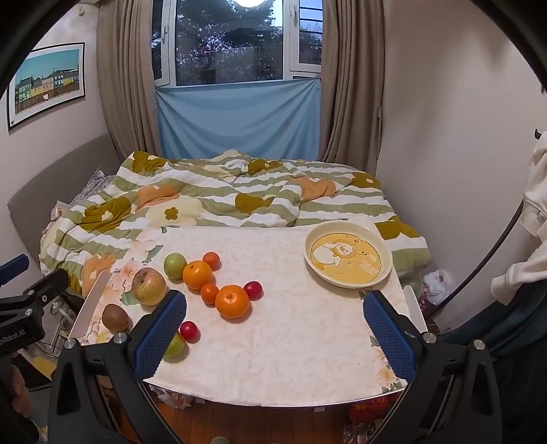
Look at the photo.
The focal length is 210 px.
(1) How much distance separates the camera from the spot at pixel [198, 318] in inches? A rough figure will do.
Solution: around 13 inches
(2) How much more remote from the camera is the spot at pixel [144, 84] than the spot at pixel [399, 324] in inches? A rough figure will do.
Solution: around 37 inches
(3) What is the depth value of the spot at pixel [327, 371] in inches? A rough figure will do.
Solution: around 10 inches
(4) What's the distance from my viewpoint to the spot at pixel [438, 132] in inches? A rough figure will do.
Solution: around 26 inches
(5) Estimate the distance that separates the spot at pixel [136, 178] and the spot at pixel [327, 371]. (Unit: inches) A rough figure will do.
Solution: around 52 inches
(6) Give me the range from the camera to the spot at pixel [136, 178]. (Unit: inches) A rough figure will do.
Solution: around 41 inches
(7) Tell me the distance between the spot at pixel [438, 132] and the spot at pixel [144, 84]. (Unit: inches) A rough figure will do.
Solution: around 72 inches
(8) If I drew a straight line from the spot at pixel [399, 324] to the spot at pixel [404, 120], how long would it be in inches? A rough figure will do.
Solution: around 51 inches
